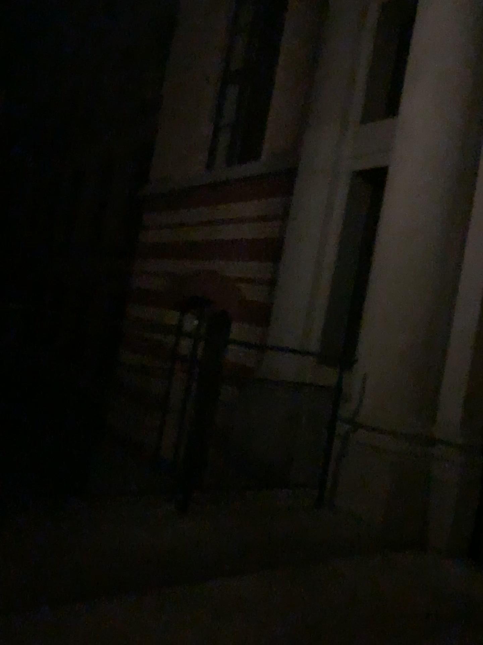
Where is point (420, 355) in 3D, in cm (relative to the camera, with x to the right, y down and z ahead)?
(124, 27, 373)

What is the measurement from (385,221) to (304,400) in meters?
1.44

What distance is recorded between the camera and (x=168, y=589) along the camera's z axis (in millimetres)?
2441

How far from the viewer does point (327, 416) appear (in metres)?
3.73

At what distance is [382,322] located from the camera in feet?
12.7

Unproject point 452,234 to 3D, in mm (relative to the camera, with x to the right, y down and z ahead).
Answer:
(1479, -565, 3783)

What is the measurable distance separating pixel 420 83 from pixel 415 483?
2.80m

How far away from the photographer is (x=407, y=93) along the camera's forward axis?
12.9ft

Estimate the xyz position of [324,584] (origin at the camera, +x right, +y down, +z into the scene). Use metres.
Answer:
(0.43, 1.37, 2.76)

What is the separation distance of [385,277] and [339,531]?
1.75 m

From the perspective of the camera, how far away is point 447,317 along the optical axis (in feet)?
12.7

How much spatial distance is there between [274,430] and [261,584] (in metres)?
0.99

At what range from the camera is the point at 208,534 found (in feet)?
9.29

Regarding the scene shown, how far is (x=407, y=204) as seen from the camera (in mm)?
3822

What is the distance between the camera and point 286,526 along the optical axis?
3.17 metres

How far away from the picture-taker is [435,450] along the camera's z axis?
362 cm
